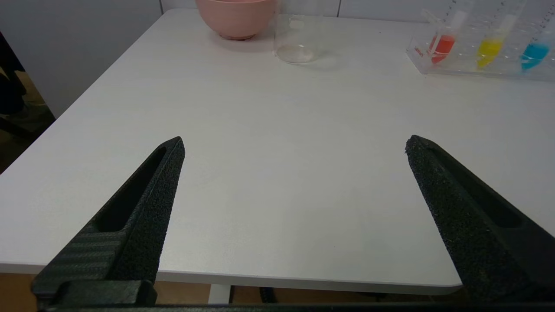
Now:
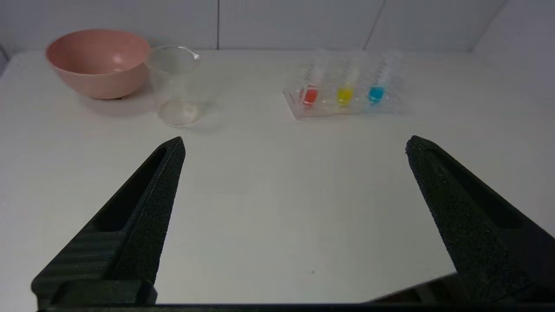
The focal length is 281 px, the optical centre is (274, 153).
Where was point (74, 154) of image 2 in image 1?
[200, 71]
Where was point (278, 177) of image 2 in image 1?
[399, 114]
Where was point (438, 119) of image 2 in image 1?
out of view
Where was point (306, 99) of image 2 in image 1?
[438, 48]
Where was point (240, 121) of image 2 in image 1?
[358, 65]
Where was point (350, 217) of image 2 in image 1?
[497, 165]
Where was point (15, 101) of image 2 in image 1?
[164, 36]
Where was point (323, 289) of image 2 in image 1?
hidden
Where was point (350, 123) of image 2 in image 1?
[495, 80]
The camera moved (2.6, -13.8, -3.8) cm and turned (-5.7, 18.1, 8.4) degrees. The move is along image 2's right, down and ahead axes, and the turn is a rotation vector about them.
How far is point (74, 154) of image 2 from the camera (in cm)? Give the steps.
Match in image 1: (200, 71)
Lens distortion: small
Without the rotation = (200, 71) rotated by (5.7, -18.1, -8.4) degrees = (71, 45)
Disparity in y = 45 - 154 = -109 px
Pixels from centre = 45 - 153 = -108 px
Depth = (focal length · move down - pixels from centre · move ahead) / disparity = (281 · (-13.8) - (-108) · (-3.8)) / (-109) = (-3877.8 - 410.4) / (-109) = -4288.2 / (-109) = 39.3 cm
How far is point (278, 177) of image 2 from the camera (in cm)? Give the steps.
Match in image 1: (399, 114)
Lens distortion: small
Without the rotation = (399, 114) rotated by (5.7, -18.1, -8.4) degrees = (296, 79)
Disparity in y = 79 - 177 = -98 px
Pixels from centre = 79 - 153 = -74 px
Depth = (focal length · move down - pixels from centre · move ahead) / disparity = (281 · (-13.8) - (-74) · (-3.8)) / (-98) = (-3877.8 - 281.2) / (-98) = -4159 / (-98) = 42.4 cm
